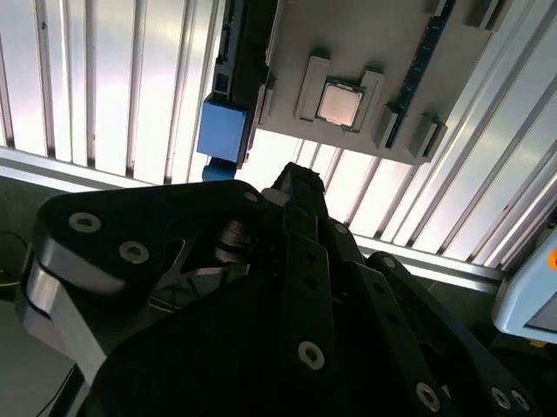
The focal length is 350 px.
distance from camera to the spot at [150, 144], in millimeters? About 344 millimeters.
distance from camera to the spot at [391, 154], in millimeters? About 332 millimeters.
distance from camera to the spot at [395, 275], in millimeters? About 113 millimeters.
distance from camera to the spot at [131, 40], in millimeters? About 293 millimeters.
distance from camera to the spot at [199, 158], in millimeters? About 351 millimeters.
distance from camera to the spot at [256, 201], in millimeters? About 112 millimeters.
